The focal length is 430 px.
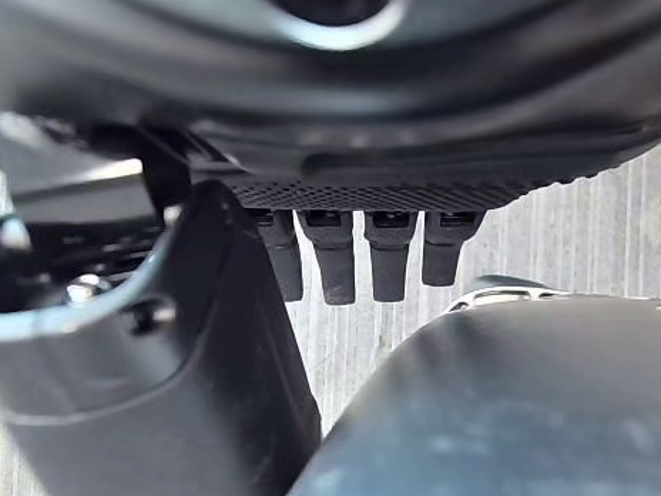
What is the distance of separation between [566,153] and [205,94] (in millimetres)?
56

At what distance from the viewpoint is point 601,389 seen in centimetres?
6.7

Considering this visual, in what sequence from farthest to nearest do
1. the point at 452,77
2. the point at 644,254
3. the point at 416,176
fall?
the point at 644,254
the point at 416,176
the point at 452,77

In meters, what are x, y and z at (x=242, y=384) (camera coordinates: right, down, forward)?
(-0.012, 0.019, 0.063)

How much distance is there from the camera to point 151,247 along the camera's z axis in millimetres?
66

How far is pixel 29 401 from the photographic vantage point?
0.05 metres

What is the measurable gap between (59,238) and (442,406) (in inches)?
2.49

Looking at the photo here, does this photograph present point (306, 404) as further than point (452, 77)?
Yes

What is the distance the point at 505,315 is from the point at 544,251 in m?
0.48

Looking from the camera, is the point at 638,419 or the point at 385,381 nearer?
the point at 638,419

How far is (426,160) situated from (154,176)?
0.136 ft

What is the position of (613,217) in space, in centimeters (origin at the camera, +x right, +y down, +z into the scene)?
(35.4, -3.9, 50.0)

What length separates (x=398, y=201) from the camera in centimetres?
9.1

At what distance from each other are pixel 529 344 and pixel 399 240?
0.227 ft

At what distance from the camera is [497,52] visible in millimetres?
50

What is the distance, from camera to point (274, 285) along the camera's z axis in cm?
7.4

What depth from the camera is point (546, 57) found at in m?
0.05

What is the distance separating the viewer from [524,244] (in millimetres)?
526

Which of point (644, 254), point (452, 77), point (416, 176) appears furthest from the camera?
point (644, 254)

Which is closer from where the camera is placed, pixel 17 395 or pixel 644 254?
pixel 17 395

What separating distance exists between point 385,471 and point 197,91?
5.7 cm

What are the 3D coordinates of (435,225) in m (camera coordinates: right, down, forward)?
(0.035, -0.008, 0.141)

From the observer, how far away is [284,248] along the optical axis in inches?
5.42
